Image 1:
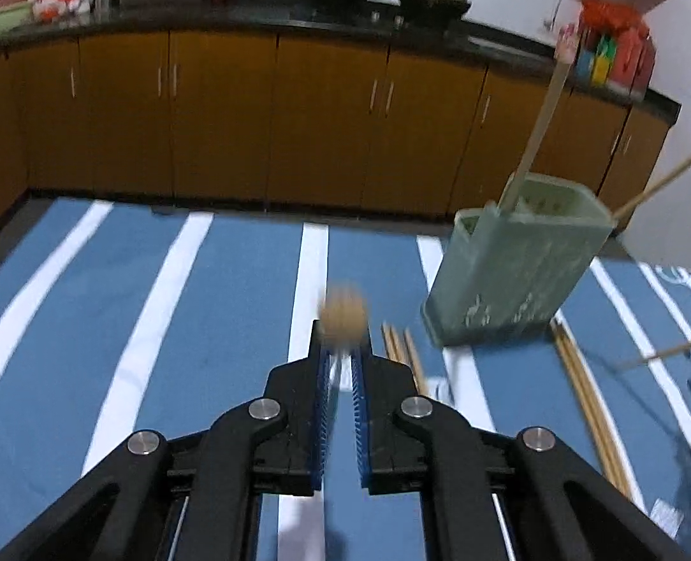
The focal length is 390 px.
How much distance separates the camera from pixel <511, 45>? 161 centimeters, roughly.
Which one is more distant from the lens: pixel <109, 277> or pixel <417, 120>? Pixel <417, 120> lies farther out.
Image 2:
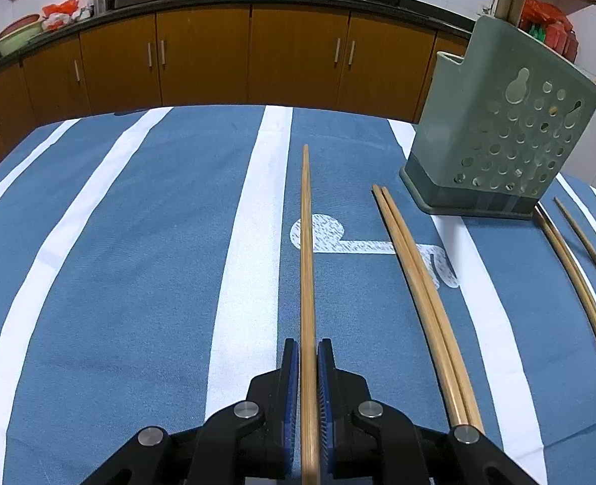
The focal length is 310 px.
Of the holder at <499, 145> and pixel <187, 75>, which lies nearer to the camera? That's the holder at <499, 145>.
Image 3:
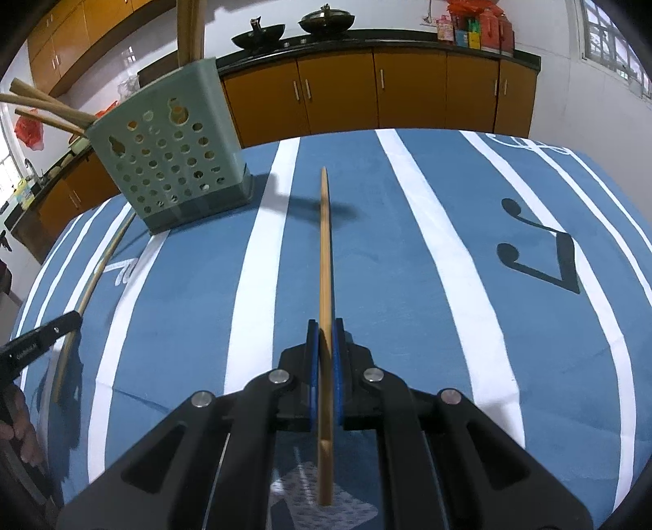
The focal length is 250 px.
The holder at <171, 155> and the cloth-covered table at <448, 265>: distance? Roughly 23 centimeters in a straight line.
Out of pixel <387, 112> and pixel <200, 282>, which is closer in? It looks like pixel <200, 282> is nearer.
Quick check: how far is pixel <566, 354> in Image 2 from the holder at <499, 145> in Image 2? I'd say 14 centimeters.
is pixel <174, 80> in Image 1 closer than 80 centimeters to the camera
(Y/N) N.
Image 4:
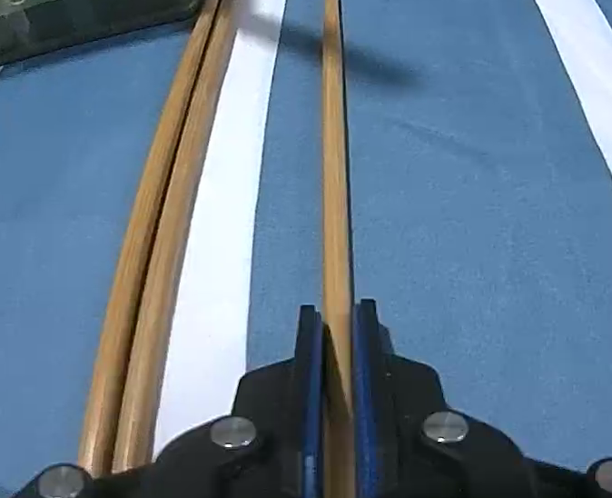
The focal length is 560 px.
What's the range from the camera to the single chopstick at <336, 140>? It's about 16 centimeters away.
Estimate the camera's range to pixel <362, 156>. About 16 centimeters.
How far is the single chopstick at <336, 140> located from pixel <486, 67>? Best guess: 6 centimeters.
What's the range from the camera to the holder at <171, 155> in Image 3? It's roughly 17 centimeters from the lens.
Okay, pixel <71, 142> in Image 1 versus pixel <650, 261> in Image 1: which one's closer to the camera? I'd say pixel <71, 142> in Image 1.
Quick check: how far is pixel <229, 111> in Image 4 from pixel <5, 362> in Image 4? The distance is about 11 centimeters.
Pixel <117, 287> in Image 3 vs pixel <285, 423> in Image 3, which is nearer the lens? Pixel <285, 423> in Image 3 is the nearer one.
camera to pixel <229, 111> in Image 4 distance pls It's 18 centimeters away.
